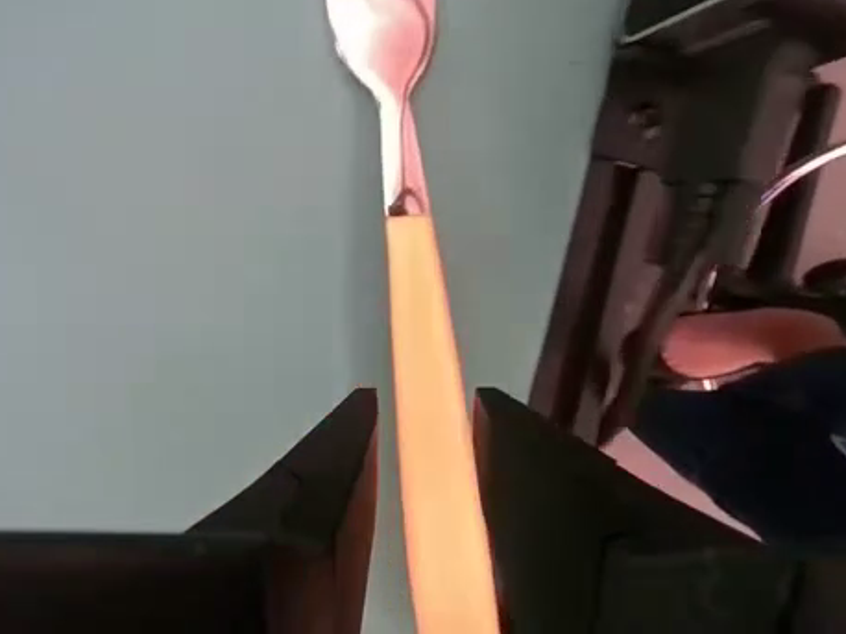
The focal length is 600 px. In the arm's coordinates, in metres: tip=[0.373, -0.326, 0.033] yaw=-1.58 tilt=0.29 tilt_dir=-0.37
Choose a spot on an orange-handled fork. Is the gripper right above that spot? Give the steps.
Orange-handled fork: at (381, 15)
Spot straight below the gripper: (394, 374)
Offset right in the picture ≈ -0.005 m
Offset up in the picture ≈ 0.080 m
Picture right, in the arm's axes = (cos(yaw), sin(yaw)) = (cos(-1.58), sin(-1.58)) = (-0.009, -1.000)
Picture up, in the arm's axes = (-sin(yaw), cos(yaw)) = (1.000, -0.009)
Move = offset right × picture right + offset up × picture up = -0.005 × (-0.009, -1.000) + 0.080 × (1.000, -0.009) = (0.080, 0.004) m
New position = tip + move = (0.373, -0.326) + (0.080, 0.004) = (0.453, -0.322) m
Distance to move = √(0.080² + 0.004²) = 0.080 m
Lined up (within 0.02 m)? 0.080 ≥ 0.02, so no
